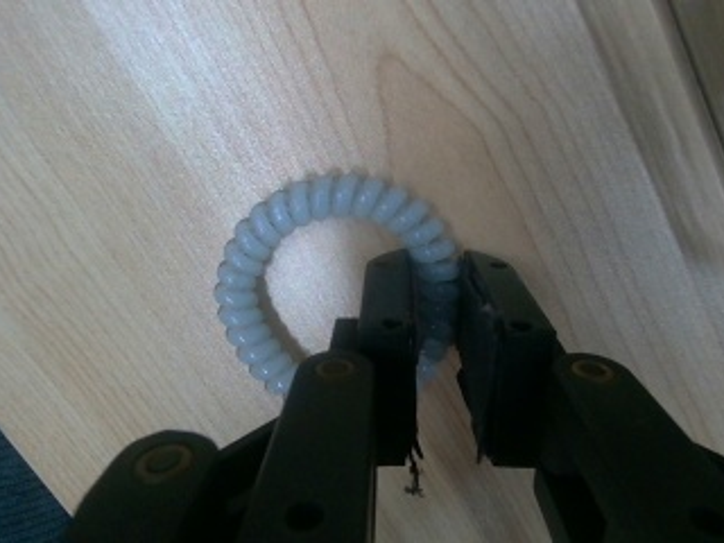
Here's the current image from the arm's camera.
The camera sees the spot at <480, 372> at a depth of 7.9 centimetres.
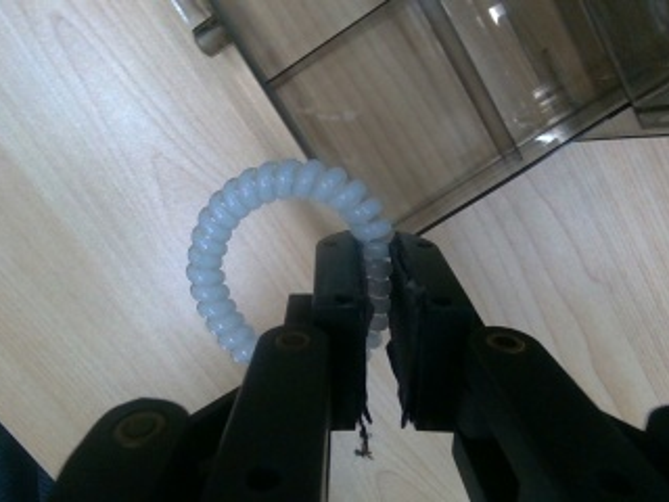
The camera sees the spot at <555, 155> at a depth of 18.9 centimetres.
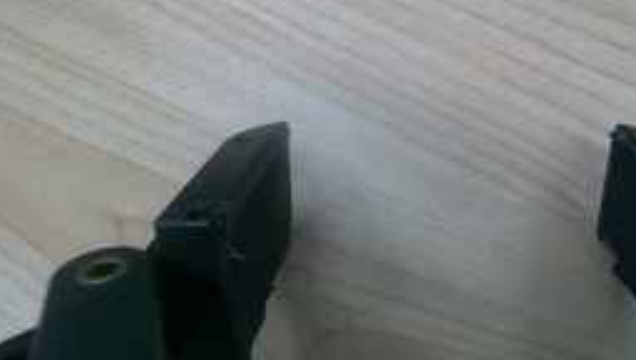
The camera sees the spot at <182, 259> at a depth of 6.8 centimetres.
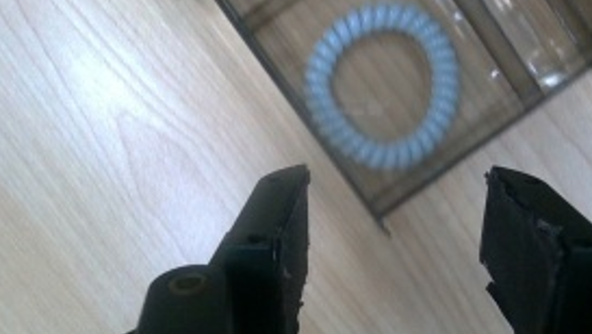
The camera sees the spot at <9, 270> at a depth of 17.4 centimetres.
